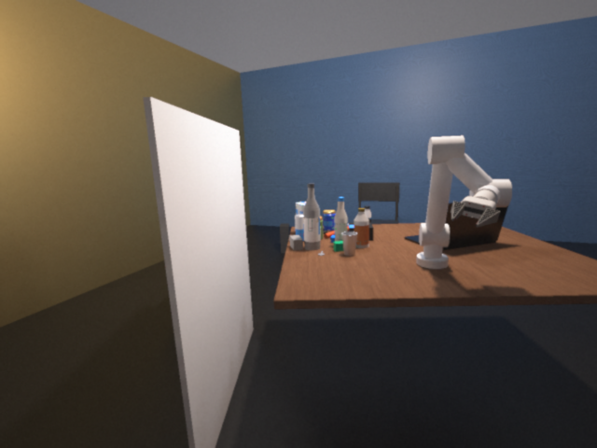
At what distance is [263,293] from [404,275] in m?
1.749

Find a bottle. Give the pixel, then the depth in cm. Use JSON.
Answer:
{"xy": [312, 221], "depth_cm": 137.7}

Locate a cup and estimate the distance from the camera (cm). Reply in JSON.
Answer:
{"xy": [349, 243], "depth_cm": 129.6}

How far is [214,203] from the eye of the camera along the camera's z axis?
1309 millimetres

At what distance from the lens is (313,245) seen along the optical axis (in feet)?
4.597

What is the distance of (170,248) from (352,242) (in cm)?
72.3

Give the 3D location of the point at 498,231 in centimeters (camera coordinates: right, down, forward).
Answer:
(91.3, 3.6, 140.1)

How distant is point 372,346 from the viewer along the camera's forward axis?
6.060 ft

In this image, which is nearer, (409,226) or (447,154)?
(447,154)

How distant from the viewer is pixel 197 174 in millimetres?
1122

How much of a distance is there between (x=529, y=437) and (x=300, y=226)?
4.199ft

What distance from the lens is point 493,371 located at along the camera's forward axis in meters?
1.606

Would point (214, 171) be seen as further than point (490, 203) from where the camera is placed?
Yes

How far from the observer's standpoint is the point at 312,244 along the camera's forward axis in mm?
1399

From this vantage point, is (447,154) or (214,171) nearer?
(447,154)

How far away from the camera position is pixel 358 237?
1405 millimetres

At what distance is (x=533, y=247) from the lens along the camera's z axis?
133.0cm

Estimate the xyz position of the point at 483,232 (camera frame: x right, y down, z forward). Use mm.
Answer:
(828, 40, 1372)

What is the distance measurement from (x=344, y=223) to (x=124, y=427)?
1.323m
